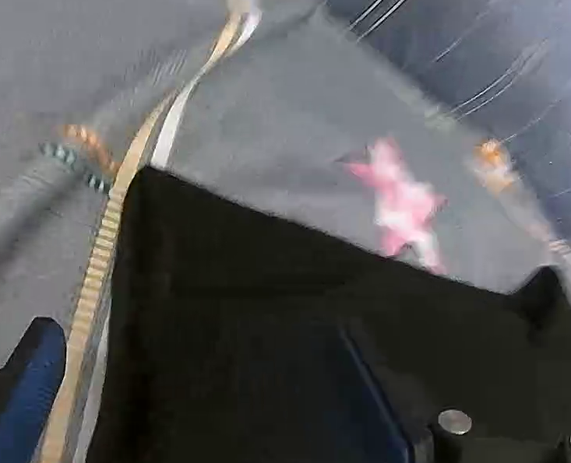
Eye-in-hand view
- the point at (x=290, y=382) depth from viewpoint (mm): 170
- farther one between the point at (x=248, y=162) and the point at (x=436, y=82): point at (x=436, y=82)
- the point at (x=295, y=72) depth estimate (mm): 251
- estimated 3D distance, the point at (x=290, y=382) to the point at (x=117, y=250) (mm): 78
